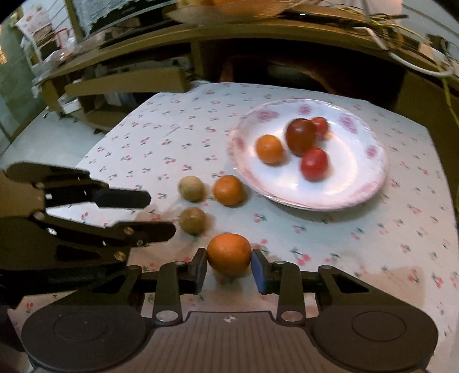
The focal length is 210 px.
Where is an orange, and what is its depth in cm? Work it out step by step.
Location: (228, 250)
Opposite edges: (229, 233), (229, 276)
Span in the image = 276 − 233 = 43 px
Physical span ≈ 2.9 cm
Distance from the camera = focal length × physical span ÷ span in the image = 210 × 2.9 ÷ 43 = 14.2 cm
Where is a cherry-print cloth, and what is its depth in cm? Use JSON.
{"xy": [397, 241], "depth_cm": 16.3}
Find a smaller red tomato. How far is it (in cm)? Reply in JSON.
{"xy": [314, 162], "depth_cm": 19.9}
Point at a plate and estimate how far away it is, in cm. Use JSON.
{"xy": [357, 158], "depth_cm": 21.6}
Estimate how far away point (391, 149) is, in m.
0.23
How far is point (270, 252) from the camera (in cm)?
18.6
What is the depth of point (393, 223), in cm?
17.5
